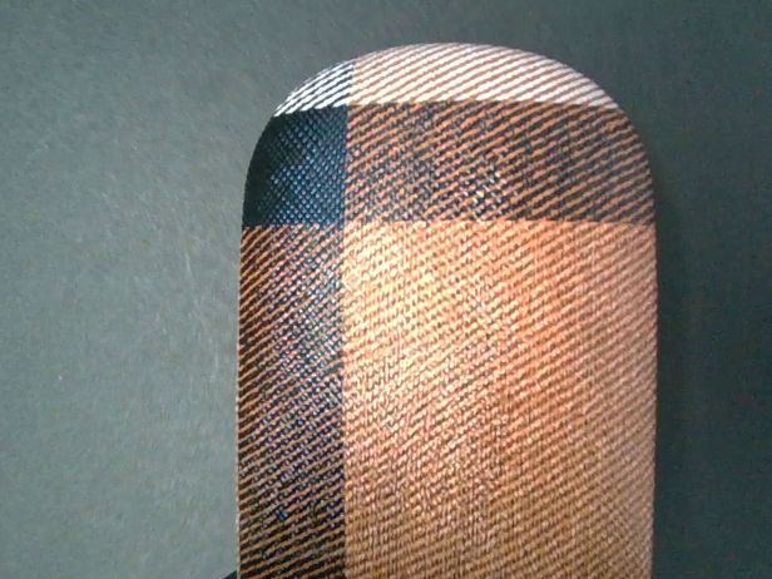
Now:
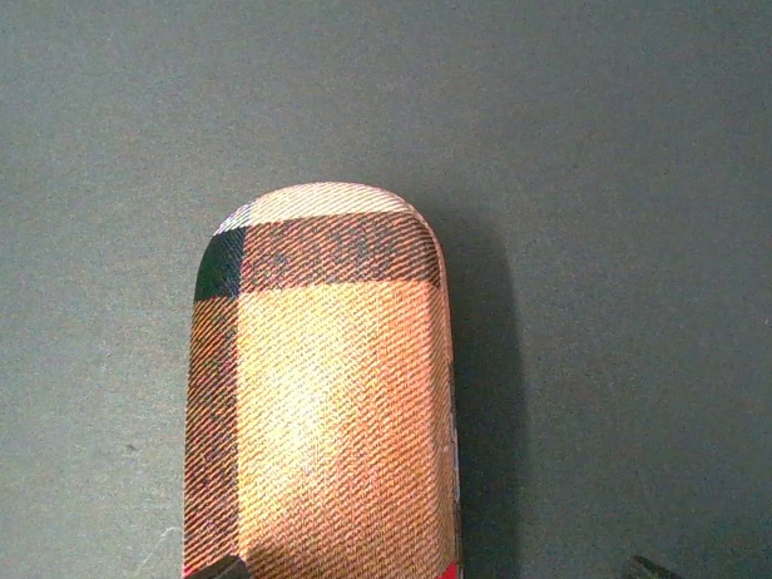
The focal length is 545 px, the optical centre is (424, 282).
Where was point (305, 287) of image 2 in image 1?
moved
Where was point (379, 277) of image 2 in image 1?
moved
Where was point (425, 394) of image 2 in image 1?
moved
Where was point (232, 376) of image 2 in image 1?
moved
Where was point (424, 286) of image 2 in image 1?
moved
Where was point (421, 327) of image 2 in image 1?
moved
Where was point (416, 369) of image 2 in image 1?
moved
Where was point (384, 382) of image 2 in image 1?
moved
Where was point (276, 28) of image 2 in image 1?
out of view
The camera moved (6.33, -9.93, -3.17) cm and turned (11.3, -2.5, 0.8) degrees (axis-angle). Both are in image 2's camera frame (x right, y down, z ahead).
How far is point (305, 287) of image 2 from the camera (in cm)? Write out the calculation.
Match in image 1: it moved, so can't triangulate
Depth ≈ 11.1 cm
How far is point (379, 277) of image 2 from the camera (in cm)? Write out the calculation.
Match in image 1: it moved, so can't triangulate
Depth ≈ 11.2 cm
